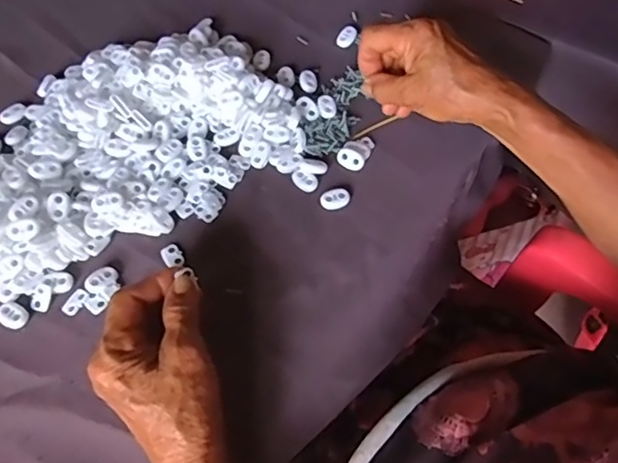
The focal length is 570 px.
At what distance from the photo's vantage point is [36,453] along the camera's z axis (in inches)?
14.26

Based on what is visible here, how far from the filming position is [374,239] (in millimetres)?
425

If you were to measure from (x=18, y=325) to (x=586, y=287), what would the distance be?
40.9 centimetres

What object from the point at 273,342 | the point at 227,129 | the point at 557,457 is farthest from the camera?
the point at 227,129

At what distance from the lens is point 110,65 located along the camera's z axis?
490mm

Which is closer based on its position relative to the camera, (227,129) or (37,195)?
(37,195)

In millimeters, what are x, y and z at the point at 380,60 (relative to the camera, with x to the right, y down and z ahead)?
(57, -136, 442)

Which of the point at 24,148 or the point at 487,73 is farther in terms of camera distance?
the point at 24,148

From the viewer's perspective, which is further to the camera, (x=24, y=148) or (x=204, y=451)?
(x=24, y=148)

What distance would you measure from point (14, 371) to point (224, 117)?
23.8 centimetres

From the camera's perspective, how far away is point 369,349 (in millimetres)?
407

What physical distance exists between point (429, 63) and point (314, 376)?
230 mm

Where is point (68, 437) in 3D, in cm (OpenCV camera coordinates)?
(-14.6, 12.5, 36.5)

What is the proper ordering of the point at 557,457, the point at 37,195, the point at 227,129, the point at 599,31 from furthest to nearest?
1. the point at 599,31
2. the point at 227,129
3. the point at 37,195
4. the point at 557,457

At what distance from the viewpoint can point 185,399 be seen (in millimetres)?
312

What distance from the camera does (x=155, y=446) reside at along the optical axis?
0.31 meters

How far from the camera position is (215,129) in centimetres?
47.6

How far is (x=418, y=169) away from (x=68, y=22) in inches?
14.74

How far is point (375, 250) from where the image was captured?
16.51 inches

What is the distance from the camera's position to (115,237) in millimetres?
433

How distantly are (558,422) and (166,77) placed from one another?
38.8 cm

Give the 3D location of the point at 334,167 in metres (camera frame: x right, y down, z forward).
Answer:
(0.020, -0.051, 0.452)

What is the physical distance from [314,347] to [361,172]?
5.72 inches
